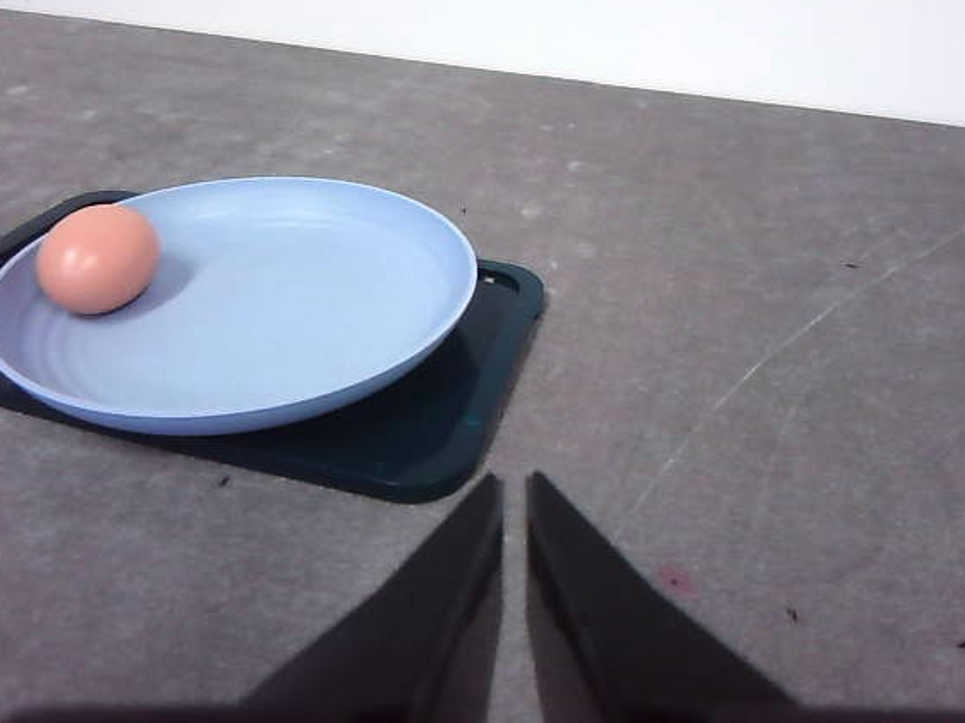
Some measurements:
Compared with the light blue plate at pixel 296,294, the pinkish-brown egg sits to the left in the photo.
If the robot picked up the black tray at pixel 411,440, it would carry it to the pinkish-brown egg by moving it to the left in the frame.
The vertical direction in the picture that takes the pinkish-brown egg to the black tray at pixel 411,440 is down.
